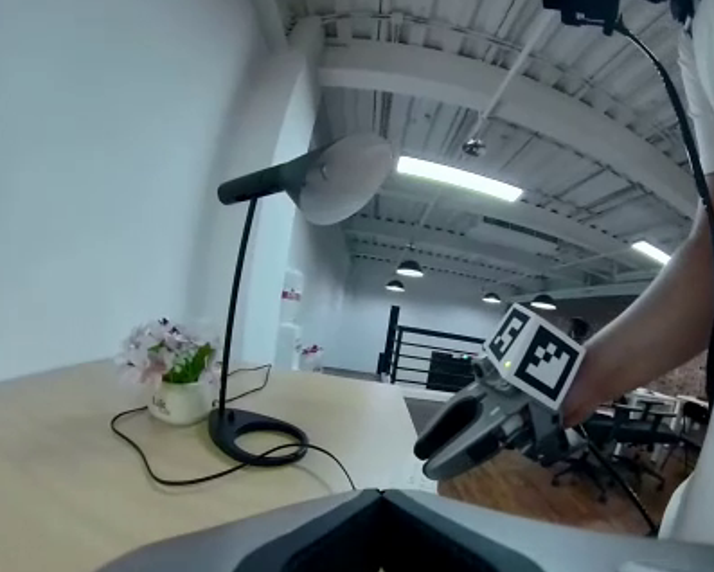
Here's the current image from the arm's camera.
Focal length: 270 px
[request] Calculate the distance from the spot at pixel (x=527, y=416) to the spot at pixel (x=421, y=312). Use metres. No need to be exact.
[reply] 4.6
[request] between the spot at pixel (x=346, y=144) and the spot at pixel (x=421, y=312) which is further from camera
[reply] spot at pixel (x=421, y=312)
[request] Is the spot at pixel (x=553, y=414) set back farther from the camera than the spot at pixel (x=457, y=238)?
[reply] No.
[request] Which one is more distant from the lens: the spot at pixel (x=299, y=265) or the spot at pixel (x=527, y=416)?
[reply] spot at pixel (x=299, y=265)
